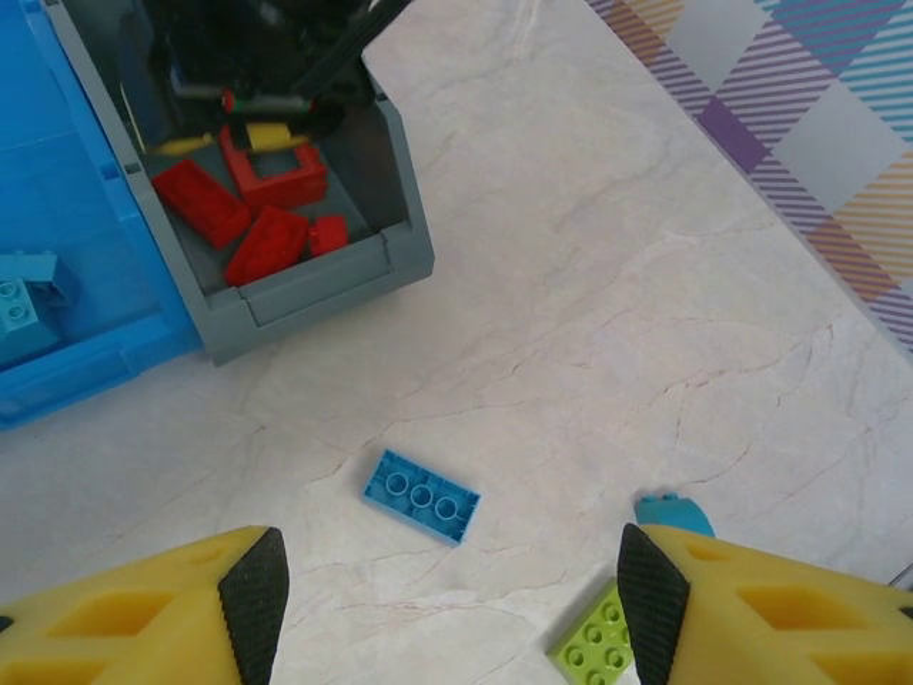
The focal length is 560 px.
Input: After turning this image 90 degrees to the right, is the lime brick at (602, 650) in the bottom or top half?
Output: bottom
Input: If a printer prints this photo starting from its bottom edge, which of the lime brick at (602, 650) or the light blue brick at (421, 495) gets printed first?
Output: the lime brick
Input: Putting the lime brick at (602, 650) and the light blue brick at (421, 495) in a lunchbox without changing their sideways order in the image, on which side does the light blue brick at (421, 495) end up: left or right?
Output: left
